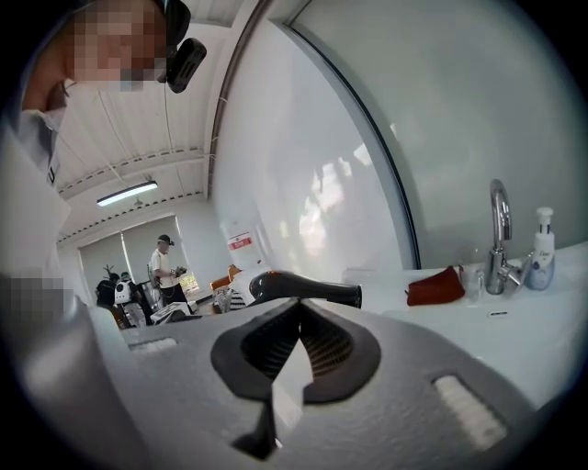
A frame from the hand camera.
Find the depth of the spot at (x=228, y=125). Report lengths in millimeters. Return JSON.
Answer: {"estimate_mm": 1423}
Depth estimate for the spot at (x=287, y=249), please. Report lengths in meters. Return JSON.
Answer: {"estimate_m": 0.990}
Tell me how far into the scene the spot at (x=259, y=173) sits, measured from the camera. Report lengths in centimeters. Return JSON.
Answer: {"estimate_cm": 103.8}
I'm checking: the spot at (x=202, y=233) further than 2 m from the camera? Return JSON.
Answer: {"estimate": true}
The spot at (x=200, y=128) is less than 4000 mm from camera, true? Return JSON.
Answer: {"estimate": true}
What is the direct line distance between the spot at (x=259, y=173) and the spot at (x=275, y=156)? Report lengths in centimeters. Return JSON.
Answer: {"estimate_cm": 27.8}
